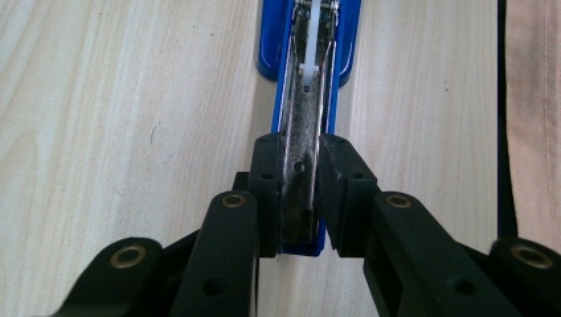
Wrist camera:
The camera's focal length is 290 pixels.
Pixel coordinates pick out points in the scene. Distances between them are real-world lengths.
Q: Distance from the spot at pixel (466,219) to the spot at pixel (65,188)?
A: roughly 199 millimetres
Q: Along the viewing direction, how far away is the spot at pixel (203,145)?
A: roughly 144 millimetres
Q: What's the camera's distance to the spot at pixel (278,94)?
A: roughly 108 millimetres
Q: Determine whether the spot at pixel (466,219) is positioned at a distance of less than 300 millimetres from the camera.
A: yes
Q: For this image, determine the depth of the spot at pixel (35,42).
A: roughly 148 millimetres
